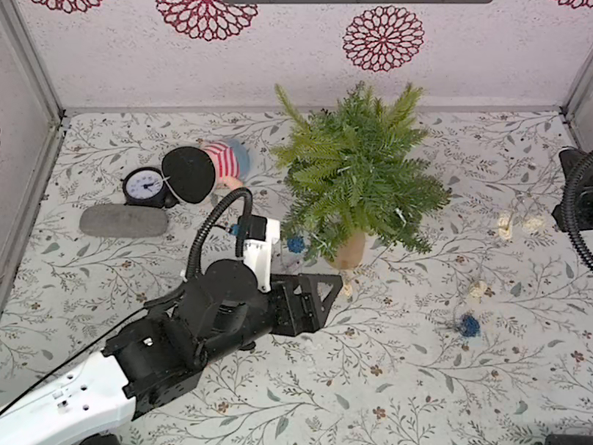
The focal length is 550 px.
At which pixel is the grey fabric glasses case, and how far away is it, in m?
(108, 220), 1.018 m
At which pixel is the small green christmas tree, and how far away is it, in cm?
(356, 174), 74.9 cm
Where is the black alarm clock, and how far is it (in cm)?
(142, 186), 107.2 cm
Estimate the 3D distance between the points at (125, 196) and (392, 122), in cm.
54.6
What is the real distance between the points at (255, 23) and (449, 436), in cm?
81.0
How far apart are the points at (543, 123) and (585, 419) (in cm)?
63.5
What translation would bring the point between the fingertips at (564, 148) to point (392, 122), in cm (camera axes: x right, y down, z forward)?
-19.0, -4.1, 11.9
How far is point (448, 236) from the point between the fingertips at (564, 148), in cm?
40.1
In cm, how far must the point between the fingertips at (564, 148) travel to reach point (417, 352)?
41.3
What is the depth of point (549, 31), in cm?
113.2
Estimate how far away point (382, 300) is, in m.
0.951
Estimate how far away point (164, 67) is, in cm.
119.8
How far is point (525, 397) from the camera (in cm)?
84.7
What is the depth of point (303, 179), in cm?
75.0
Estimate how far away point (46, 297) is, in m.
0.953
